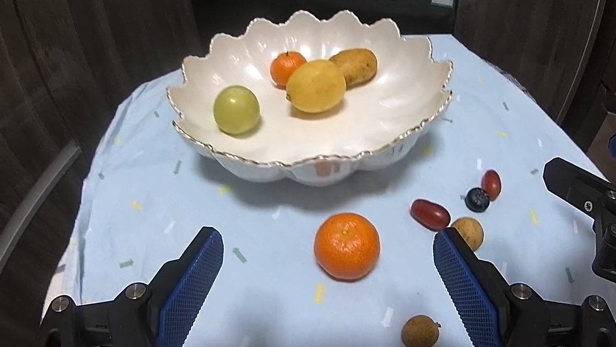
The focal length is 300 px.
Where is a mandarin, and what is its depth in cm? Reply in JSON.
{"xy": [346, 246], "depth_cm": 18.1}
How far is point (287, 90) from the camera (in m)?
0.29
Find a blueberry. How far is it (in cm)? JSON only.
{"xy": [476, 199], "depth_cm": 22.5}
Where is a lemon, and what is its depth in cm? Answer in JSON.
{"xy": [316, 86], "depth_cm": 28.4}
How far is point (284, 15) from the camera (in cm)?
58.9
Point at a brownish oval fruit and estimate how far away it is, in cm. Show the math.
Location: (355, 67)
Opposite edges: (347, 49), (367, 82)
Span in pixels = √((367 - 347)² + (82 - 49)²) = 39 px
True span ≈ 4.6 cm
Distance from the camera = focal length · true span / span in pixels = 300 · 4.6 / 39 = 35.4 cm
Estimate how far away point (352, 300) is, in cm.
18.2
